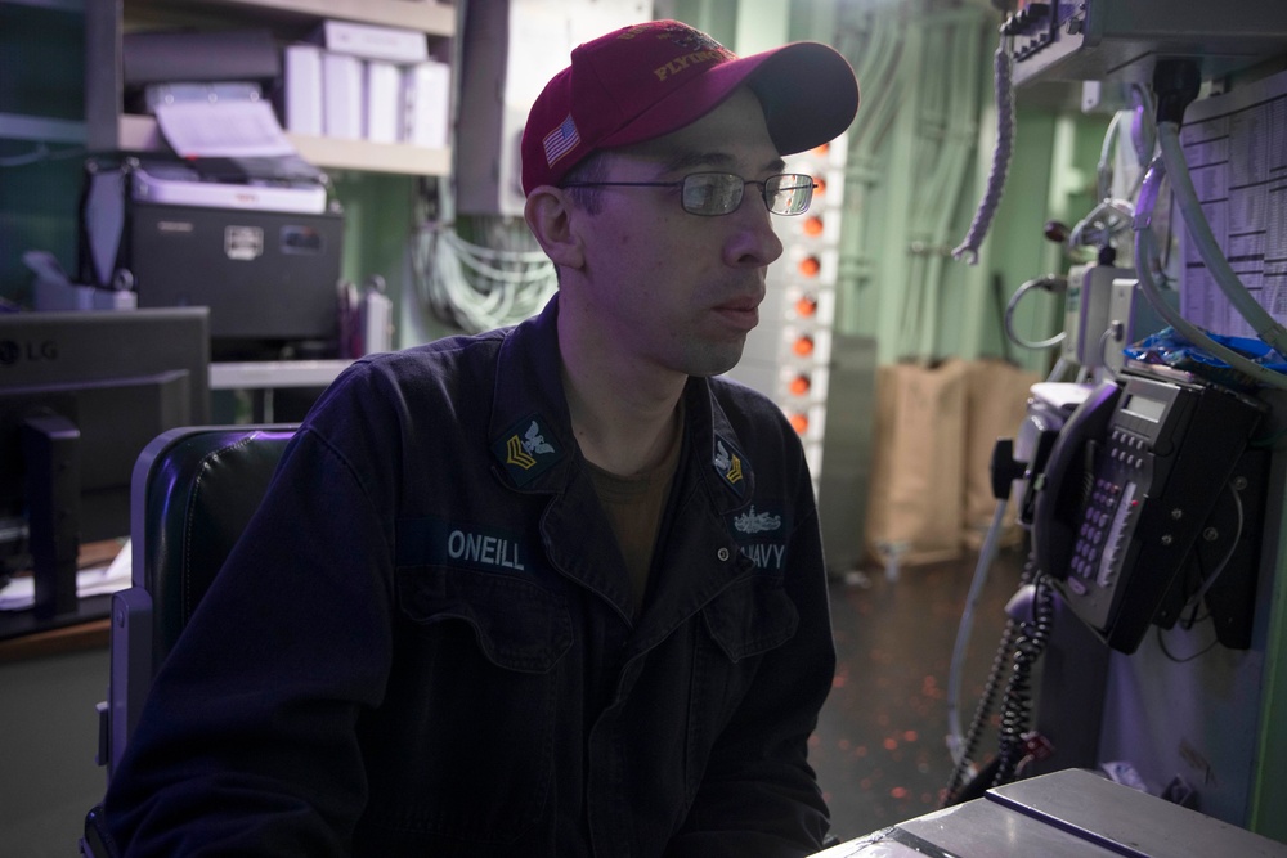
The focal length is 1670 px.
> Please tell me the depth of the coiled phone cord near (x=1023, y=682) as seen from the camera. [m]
1.59 m from the camera.
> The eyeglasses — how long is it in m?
Somewhere around 0.19 m.
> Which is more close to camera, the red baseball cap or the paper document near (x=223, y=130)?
The red baseball cap is nearer.
